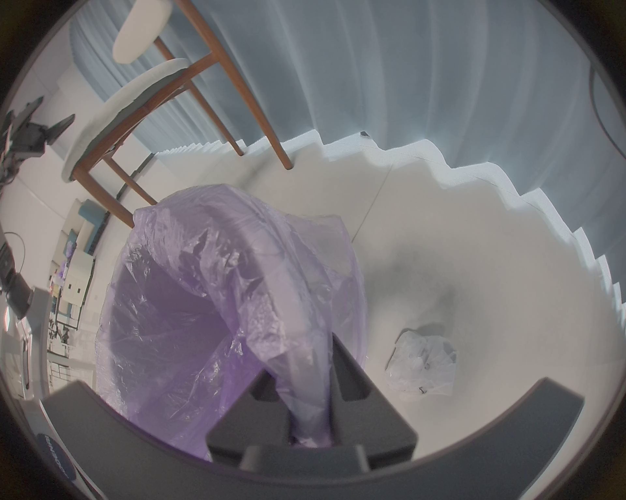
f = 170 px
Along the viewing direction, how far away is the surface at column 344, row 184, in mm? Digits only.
425

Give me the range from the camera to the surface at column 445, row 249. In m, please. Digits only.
0.282

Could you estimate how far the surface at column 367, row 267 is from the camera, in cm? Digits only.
31.5

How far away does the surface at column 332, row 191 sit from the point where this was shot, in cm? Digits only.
42.6

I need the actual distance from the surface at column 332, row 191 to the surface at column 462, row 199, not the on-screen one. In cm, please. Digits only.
33.1

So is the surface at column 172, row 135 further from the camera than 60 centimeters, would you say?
Yes

